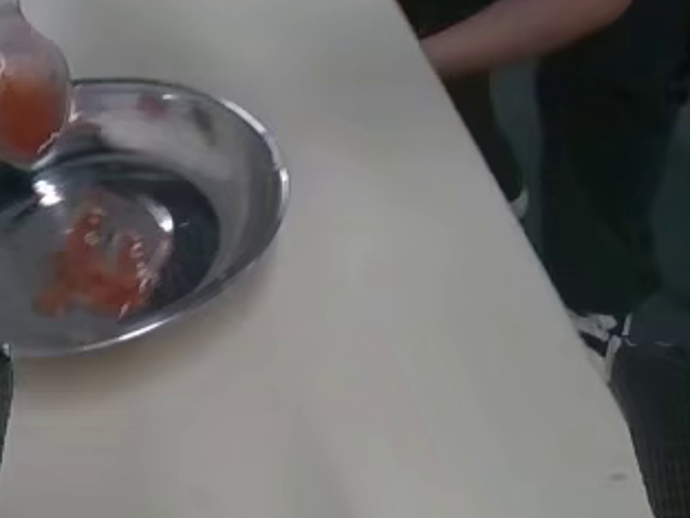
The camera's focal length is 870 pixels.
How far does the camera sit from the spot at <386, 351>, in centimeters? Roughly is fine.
Depth: 26 centimeters.
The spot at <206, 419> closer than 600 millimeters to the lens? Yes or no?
Yes.
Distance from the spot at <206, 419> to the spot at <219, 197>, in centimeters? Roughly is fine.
The distance is about 9 centimeters.
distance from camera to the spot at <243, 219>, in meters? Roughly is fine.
Estimated at 0.28 meters.
